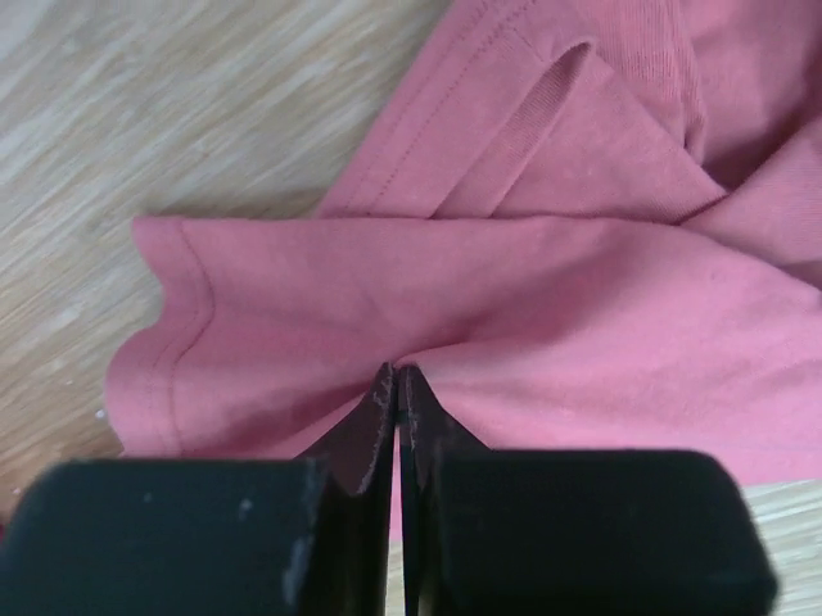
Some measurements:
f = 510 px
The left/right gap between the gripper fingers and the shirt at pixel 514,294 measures 1.3 in right.
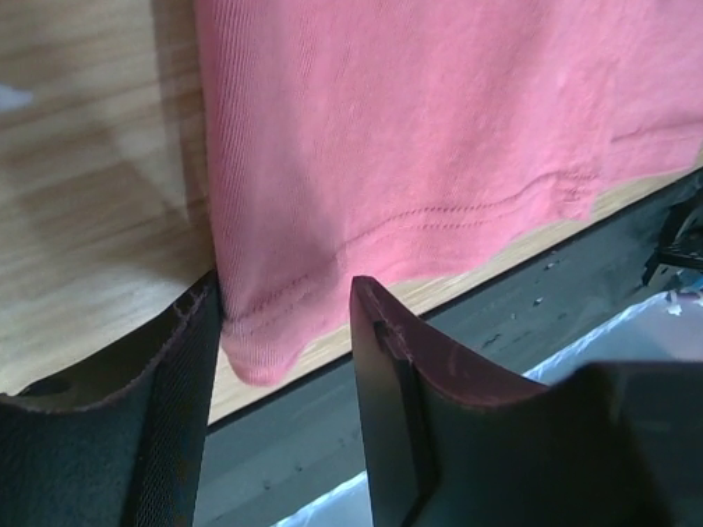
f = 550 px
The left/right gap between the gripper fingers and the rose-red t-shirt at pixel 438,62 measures 1.5 in right.
